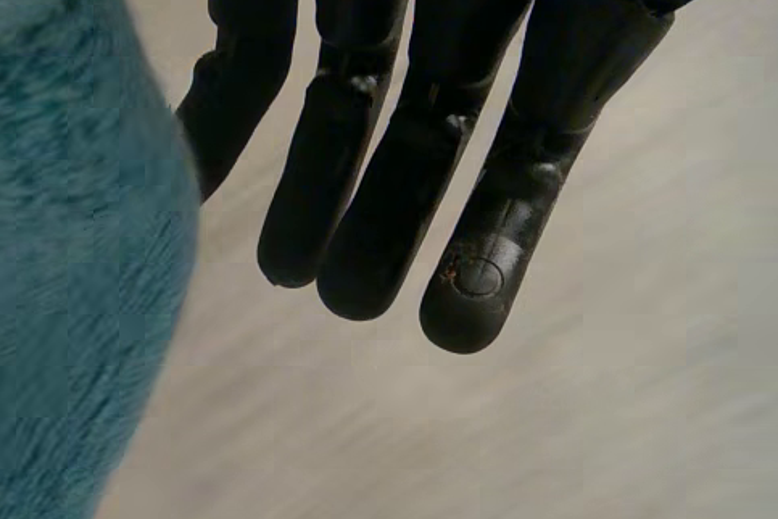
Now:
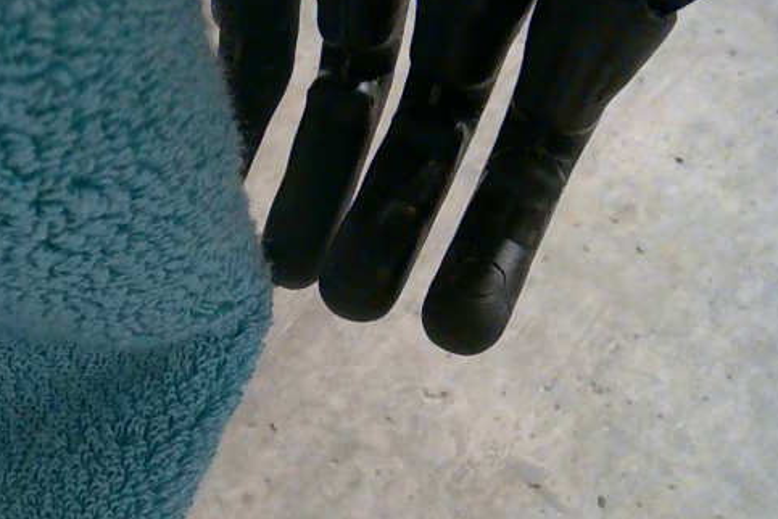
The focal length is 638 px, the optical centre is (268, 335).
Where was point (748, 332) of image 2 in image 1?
[663, 344]
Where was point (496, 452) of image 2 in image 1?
[386, 428]
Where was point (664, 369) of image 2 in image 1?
[575, 368]
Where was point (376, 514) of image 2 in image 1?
[238, 478]
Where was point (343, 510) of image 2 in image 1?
[202, 467]
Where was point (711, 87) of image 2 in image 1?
[668, 88]
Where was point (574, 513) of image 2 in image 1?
[457, 508]
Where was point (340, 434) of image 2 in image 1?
[215, 380]
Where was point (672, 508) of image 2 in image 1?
[559, 516]
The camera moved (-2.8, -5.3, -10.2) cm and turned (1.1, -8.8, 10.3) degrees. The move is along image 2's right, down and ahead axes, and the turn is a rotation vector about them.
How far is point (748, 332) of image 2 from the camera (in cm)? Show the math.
Same point in image 1: (663, 344)
Lens distortion: small
With the camera's turn undone = (663, 344) rotated by (-1.1, 8.8, -10.3) degrees = (809, 269)
Parallax in y = 269 - 332 = -63 px
Pixels from centre = 269 - 335 = -66 px
Depth = (focal length * move down - pixels from centre * move ahead) / parallax = (638 * (-5.3) - (-66) * (-10.2)) / (-63) = (-3381.4 - 673.2) / (-63) = -4054.6 / (-63) = 64.4 cm
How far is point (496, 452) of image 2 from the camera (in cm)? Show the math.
Same point in image 1: (386, 428)
Lens distortion: small
With the camera's turn undone = (386, 428) rotated by (-1.1, 8.8, -10.3) degrees = (508, 412)
Parallax in y = 412 - 452 = -40 px
Pixels from centre = 412 - 335 = 77 px
Depth = (focal length * move down - pixels from centre * move ahead) / parallax = (638 * (-5.3) - 77 * (-10.2)) / (-40) = (-3381.4 - (-785.4)) / (-40) = -2596 / (-40) = 64.9 cm
